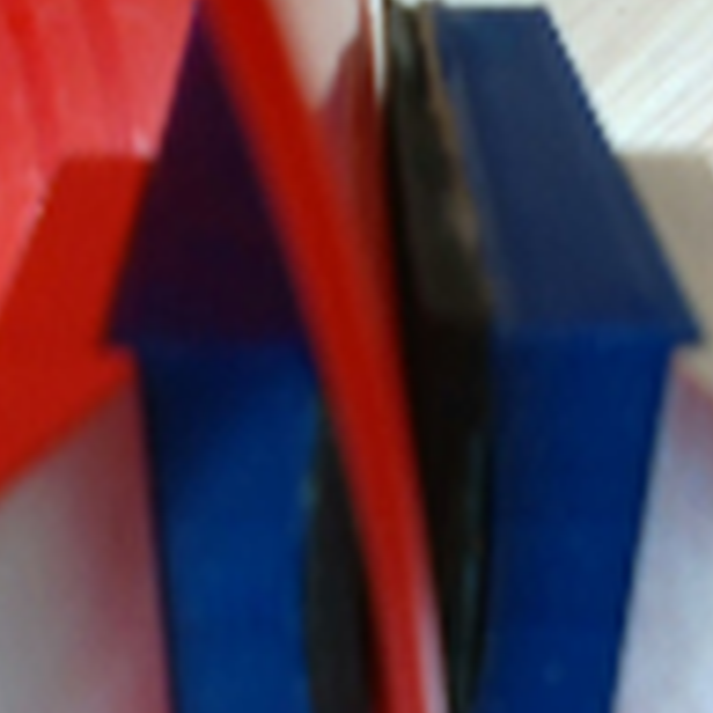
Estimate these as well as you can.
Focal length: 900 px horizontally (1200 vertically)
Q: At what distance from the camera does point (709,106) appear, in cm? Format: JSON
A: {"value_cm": 29.2}
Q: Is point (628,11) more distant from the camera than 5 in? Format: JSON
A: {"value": true}
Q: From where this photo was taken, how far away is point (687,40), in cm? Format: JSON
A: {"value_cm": 28.7}
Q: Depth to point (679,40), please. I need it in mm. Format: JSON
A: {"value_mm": 287}
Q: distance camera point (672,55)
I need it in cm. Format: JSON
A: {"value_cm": 28.9}
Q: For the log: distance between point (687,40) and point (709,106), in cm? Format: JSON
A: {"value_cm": 1.8}
